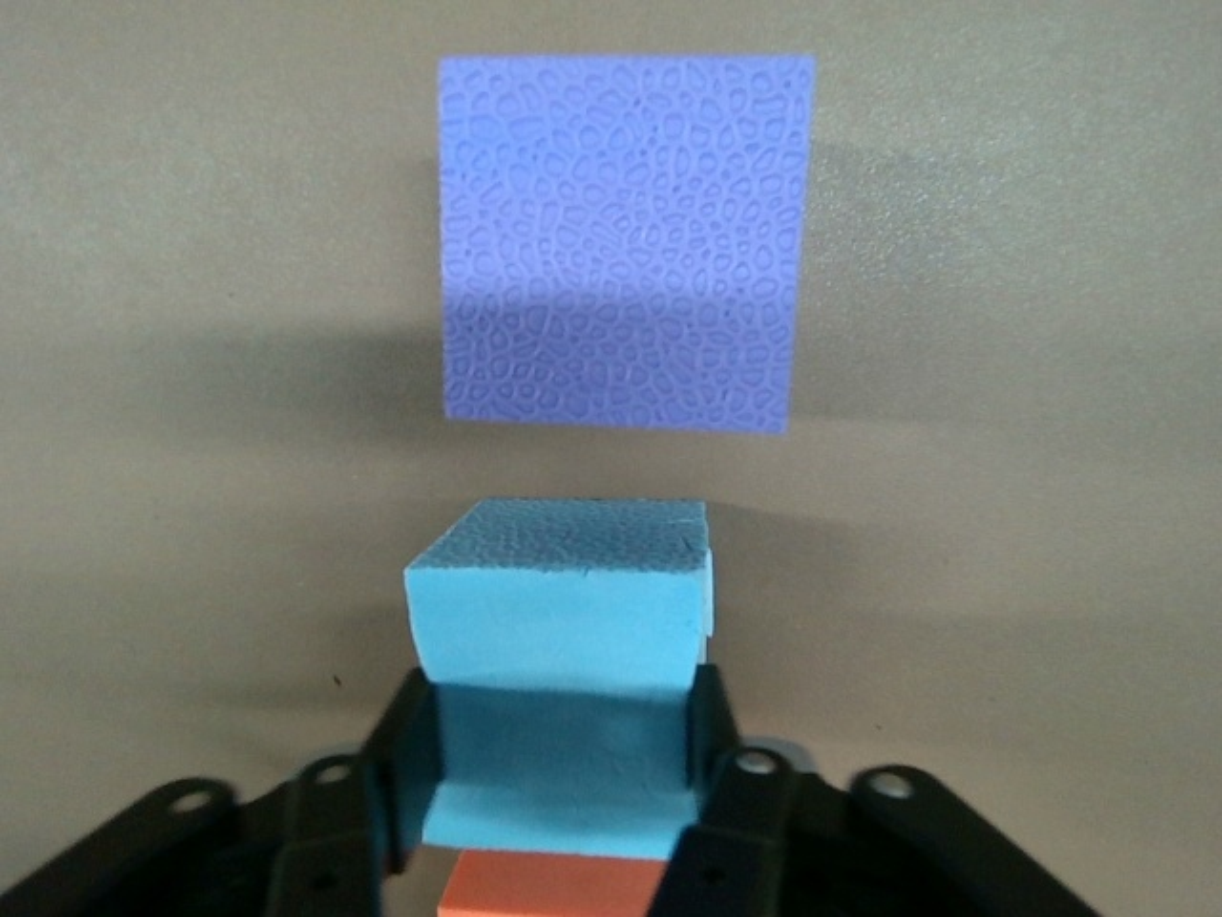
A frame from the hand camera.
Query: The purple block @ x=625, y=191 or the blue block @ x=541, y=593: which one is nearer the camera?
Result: The purple block.
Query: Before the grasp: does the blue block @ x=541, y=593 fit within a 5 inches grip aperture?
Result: Yes.
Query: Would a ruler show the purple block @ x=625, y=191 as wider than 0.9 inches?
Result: Yes.
